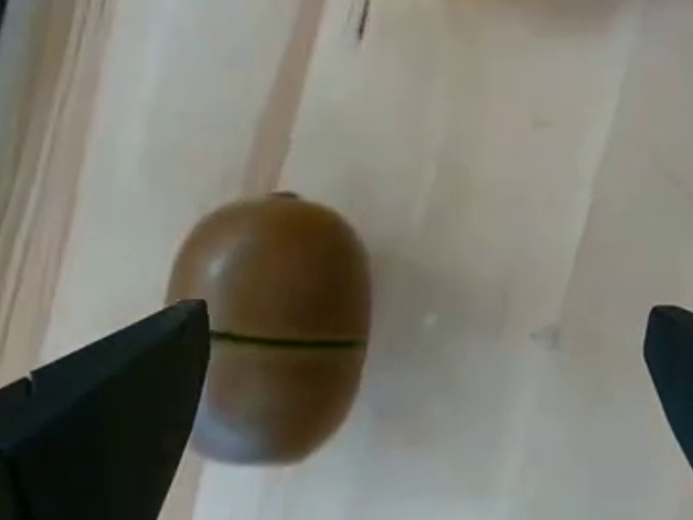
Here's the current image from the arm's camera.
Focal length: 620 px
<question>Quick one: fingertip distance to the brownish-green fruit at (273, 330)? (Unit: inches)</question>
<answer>1.6</answer>
